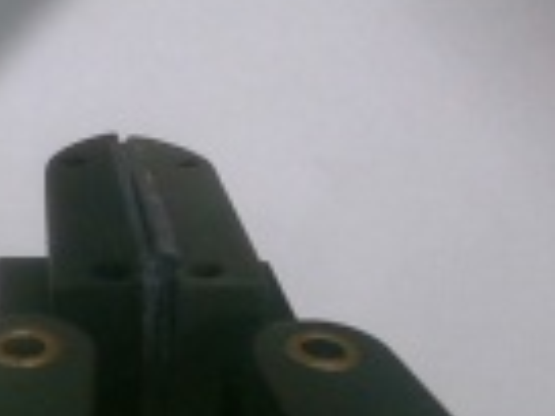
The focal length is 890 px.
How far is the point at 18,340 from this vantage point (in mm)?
78

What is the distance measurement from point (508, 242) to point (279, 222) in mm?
50

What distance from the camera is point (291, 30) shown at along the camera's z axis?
21.2 cm

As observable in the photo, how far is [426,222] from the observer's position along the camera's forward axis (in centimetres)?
19.9

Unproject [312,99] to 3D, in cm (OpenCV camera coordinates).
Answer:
(0.6, -2.4, 20.5)

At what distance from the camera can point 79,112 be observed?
185mm

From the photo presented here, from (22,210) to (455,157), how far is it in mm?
96

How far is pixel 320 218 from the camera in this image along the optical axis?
0.192m

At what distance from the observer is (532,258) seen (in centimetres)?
20.3

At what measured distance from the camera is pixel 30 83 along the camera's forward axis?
0.184 m

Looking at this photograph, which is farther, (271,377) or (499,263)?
(499,263)

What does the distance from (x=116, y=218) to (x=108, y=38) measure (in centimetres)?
10.6

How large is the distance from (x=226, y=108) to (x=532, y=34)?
8.1cm

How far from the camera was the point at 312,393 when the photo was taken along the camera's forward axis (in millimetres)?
75

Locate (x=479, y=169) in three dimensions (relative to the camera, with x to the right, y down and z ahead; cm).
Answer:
(4.2, -0.8, 21.0)

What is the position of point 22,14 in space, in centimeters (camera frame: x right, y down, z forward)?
(-5.6, -4.3, 19.1)

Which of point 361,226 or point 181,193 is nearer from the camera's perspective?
point 181,193

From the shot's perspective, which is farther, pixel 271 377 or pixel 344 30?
pixel 344 30

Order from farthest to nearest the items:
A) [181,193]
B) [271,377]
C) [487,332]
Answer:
[487,332] > [181,193] > [271,377]

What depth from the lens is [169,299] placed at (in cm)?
8.8

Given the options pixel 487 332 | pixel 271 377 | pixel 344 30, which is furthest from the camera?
pixel 344 30

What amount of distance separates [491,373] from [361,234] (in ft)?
0.121
